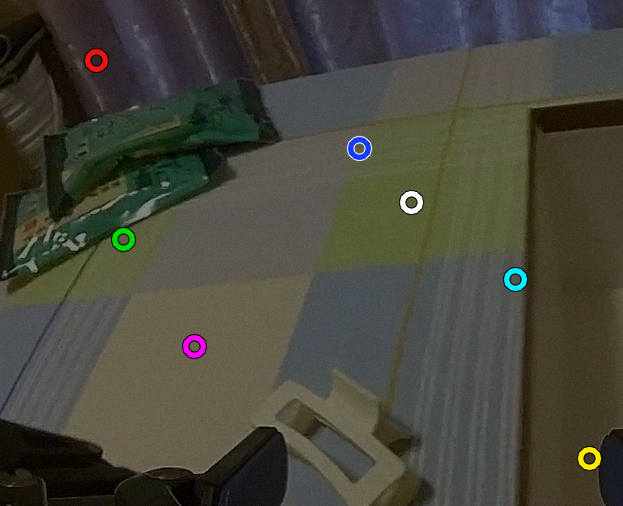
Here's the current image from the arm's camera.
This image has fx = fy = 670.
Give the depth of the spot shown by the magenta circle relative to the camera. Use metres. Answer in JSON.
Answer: {"result_m": 0.429}
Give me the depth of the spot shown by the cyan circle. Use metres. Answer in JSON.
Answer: {"result_m": 0.376}
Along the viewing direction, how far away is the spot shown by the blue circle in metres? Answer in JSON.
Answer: {"result_m": 0.534}
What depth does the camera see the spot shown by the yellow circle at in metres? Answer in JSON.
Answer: {"result_m": 0.273}
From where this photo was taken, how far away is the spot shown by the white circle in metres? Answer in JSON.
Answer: {"result_m": 0.461}
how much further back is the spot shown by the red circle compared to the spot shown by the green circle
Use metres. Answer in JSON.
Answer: {"result_m": 1.060}
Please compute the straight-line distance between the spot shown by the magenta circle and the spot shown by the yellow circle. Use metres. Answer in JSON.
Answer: {"result_m": 0.251}
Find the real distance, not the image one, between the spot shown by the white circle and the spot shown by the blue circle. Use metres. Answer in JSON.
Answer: {"result_m": 0.092}
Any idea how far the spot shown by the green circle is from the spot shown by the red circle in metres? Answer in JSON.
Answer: {"result_m": 1.221}
